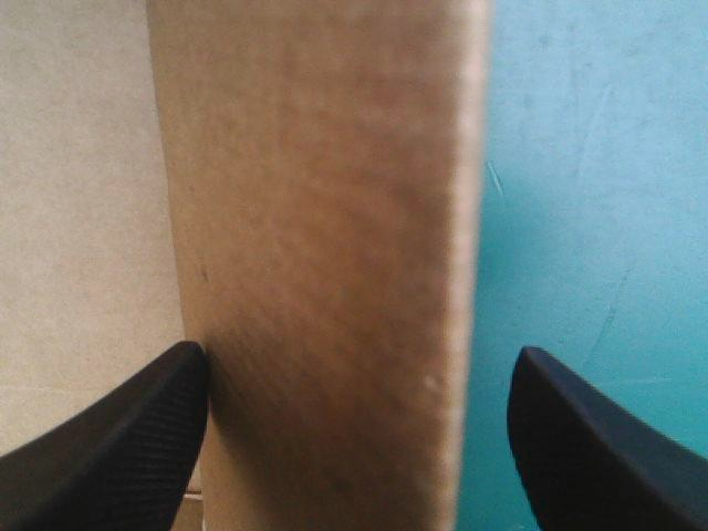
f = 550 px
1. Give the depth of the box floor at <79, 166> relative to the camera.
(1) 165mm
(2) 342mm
(1) 165mm
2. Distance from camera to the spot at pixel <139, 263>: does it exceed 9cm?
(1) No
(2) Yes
(2) Yes
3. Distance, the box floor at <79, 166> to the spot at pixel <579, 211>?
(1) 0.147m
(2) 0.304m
(1) 0.147m
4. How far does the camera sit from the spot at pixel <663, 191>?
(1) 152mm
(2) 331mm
(1) 152mm
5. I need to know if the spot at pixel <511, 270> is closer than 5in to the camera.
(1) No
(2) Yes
(1) No
